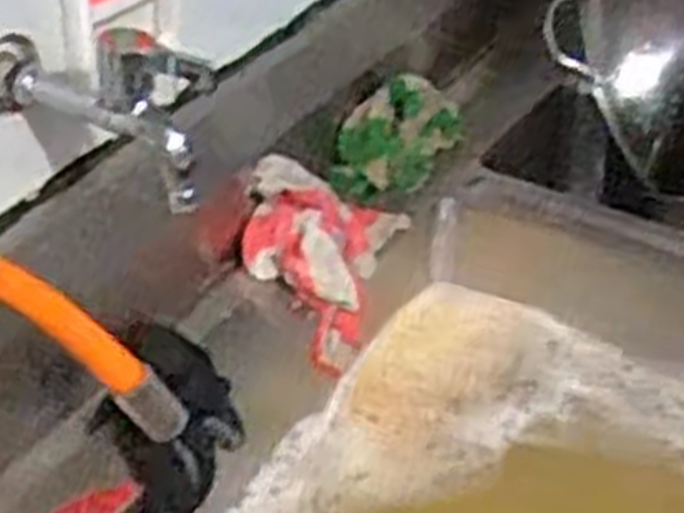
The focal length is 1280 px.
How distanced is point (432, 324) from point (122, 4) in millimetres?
388

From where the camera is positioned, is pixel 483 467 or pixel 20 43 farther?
pixel 483 467

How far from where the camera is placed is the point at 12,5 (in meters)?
0.713

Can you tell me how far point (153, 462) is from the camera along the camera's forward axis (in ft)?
2.495

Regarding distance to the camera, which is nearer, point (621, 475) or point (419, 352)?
point (621, 475)

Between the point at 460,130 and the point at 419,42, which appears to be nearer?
the point at 460,130

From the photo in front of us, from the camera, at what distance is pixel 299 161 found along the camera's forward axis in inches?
37.62

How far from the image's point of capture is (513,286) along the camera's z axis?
1096 mm

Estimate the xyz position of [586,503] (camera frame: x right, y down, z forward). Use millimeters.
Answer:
(172, 174, 903)

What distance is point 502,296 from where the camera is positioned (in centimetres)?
110.3

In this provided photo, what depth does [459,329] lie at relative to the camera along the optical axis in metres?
1.056

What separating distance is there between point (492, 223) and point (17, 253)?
0.437 m

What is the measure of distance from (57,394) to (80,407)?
0.062 feet

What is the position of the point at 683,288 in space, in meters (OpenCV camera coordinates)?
(0.281, 0.026, 1.069)

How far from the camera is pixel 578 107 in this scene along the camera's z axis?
1.394m

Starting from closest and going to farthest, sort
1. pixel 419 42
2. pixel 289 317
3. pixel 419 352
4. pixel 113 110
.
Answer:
pixel 113 110 → pixel 289 317 → pixel 419 352 → pixel 419 42

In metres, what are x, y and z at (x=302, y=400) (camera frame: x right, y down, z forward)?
(-0.028, 0.105, 0.929)

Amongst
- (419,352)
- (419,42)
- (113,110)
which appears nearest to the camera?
(113,110)

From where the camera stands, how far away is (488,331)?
3.463 feet

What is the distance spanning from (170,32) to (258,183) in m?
0.159

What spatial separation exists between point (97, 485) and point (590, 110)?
2.676 ft

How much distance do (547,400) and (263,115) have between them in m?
0.309

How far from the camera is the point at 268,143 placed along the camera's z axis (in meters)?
0.939
